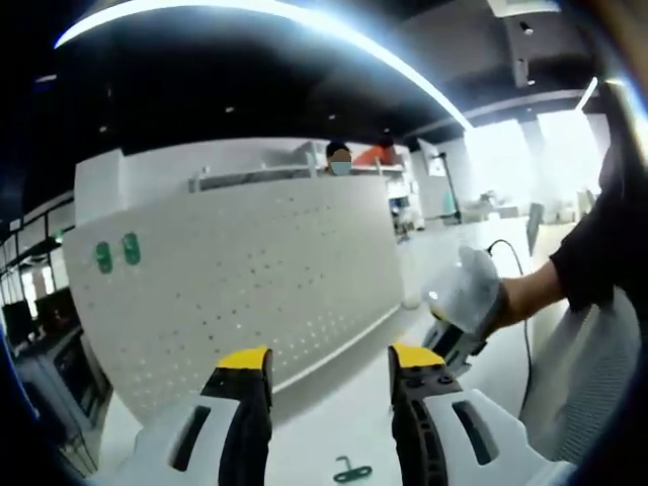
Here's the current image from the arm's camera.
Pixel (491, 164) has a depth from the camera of 3.46 metres.
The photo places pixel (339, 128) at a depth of 3.24 metres.
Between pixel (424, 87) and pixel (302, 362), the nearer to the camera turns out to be pixel (302, 362).
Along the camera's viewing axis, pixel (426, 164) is 1.77 metres out.
